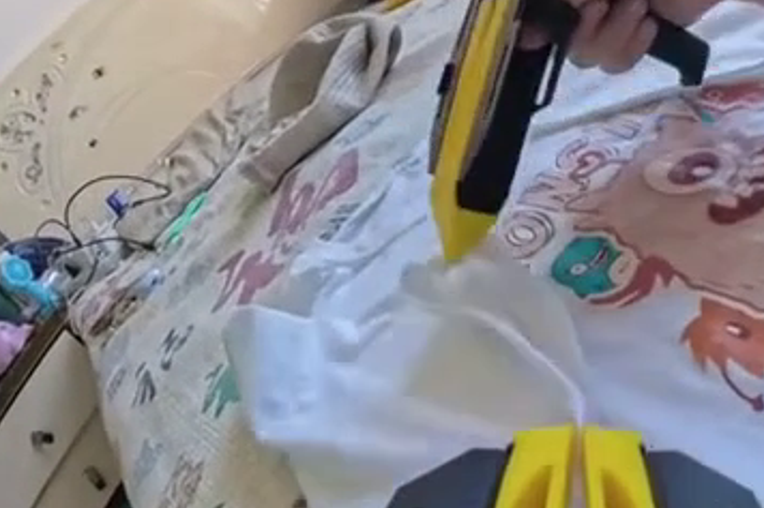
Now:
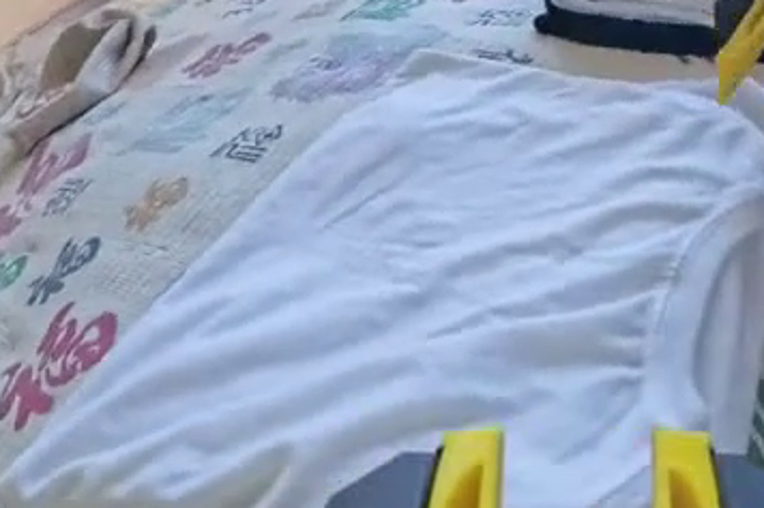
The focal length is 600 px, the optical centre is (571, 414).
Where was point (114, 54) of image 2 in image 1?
[356, 65]
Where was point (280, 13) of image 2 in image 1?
out of view
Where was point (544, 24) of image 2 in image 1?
out of view
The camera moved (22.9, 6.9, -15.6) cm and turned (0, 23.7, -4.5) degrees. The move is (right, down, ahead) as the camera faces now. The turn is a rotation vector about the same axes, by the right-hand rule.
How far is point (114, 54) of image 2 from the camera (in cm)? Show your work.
Match in image 1: (356, 65)
Lens distortion: too large to triangulate
Depth by eye ≈ 73.1 cm
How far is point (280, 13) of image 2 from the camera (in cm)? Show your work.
Match in image 1: out of view, so can't triangulate
Depth by eye ≈ 80.2 cm
